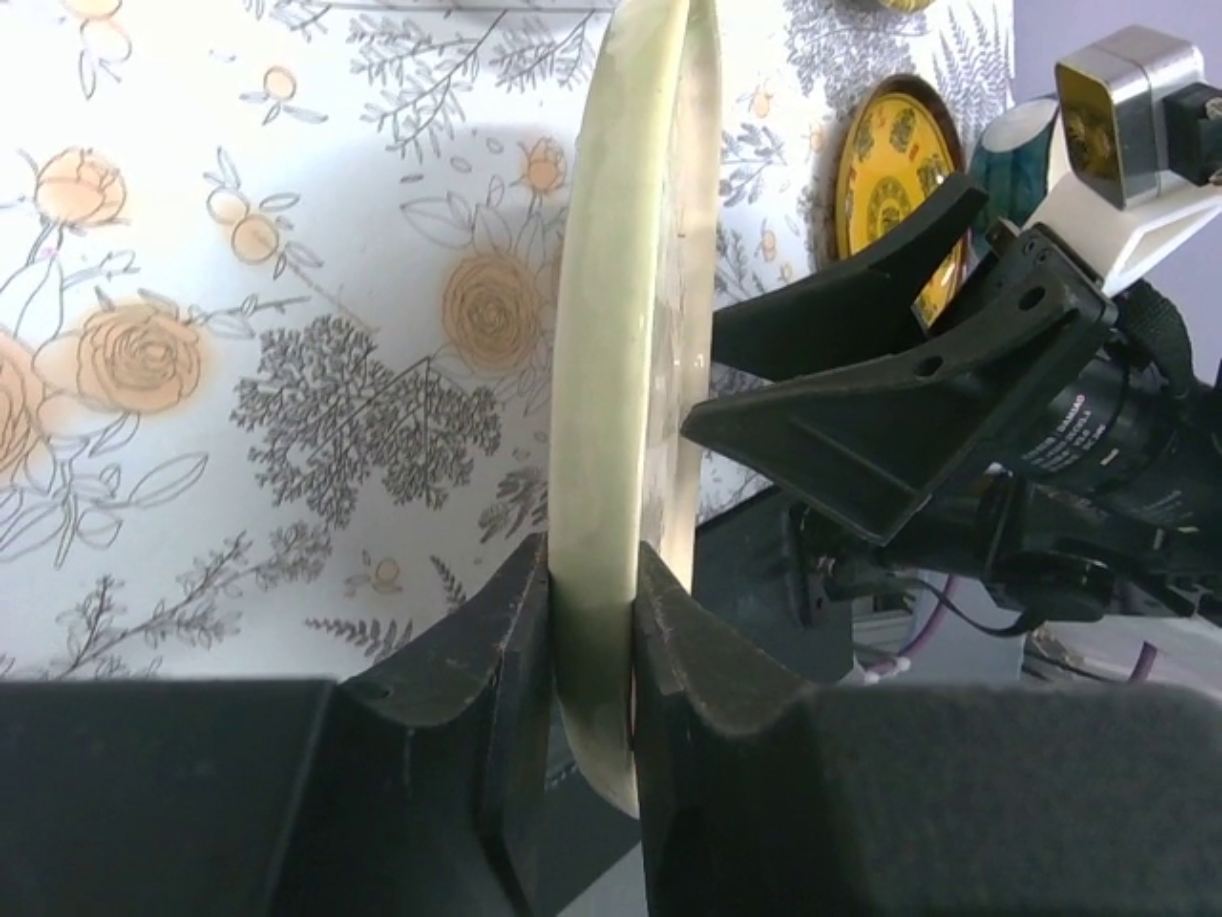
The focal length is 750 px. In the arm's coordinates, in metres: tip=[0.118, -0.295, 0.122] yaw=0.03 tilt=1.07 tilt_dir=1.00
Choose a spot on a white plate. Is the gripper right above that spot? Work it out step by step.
White plate: at (634, 319)
Spot straight below the gripper: (343, 510)
Offset right in the image ≈ -0.019 m (measured parallel to the ground, though from here the point appears right of the landing spot)
Offset up in the image ≈ 0.042 m
Image right, in the arm's axes = (cos(yaw), sin(yaw)) = (cos(0.03), sin(0.03)) = (1.000, 0.030)
Image up, in the arm's axes = (-sin(yaw), cos(yaw)) = (-0.030, 1.000)
Move = offset right · image right + offset up · image up = -0.019 · (1.000, 0.030) + 0.042 · (-0.030, 1.000) = (-0.020, 0.041) m
Target = tip + move = (0.118, -0.295) + (-0.020, 0.041) = (0.098, -0.254) m
Distance to move = √((-0.020)² + 0.041²) = 0.046 m
Lined up (within 0.02 m)? 0.046 ≥ 0.02, so no
